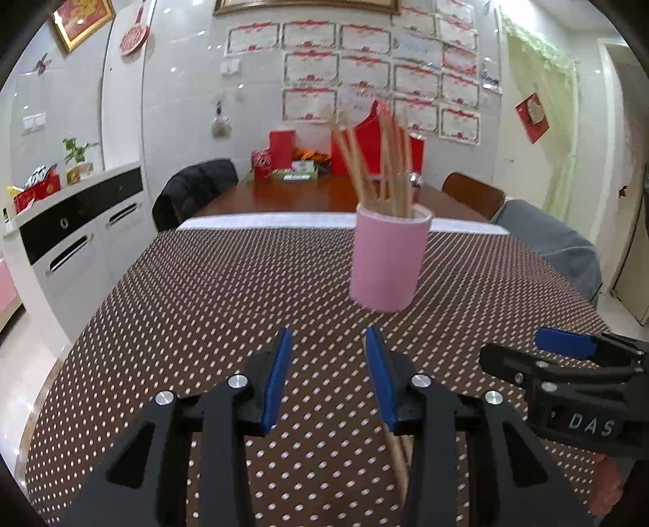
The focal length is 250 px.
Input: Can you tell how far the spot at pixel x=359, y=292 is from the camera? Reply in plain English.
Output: I'd say 28.0 cm.
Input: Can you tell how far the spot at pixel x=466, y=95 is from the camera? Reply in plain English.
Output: I'd say 95.8 cm.
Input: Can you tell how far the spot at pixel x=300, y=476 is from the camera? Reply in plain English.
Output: I'd say 12.3 cm.
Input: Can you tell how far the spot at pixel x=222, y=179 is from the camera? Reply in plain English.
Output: I'd say 85.5 cm.
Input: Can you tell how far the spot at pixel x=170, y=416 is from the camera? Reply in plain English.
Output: I'd say 5.4 cm.
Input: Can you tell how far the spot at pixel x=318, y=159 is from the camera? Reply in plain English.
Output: I'd say 104.0 cm.
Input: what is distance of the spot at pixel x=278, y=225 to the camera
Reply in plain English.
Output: Somewhere near 47.8 cm.
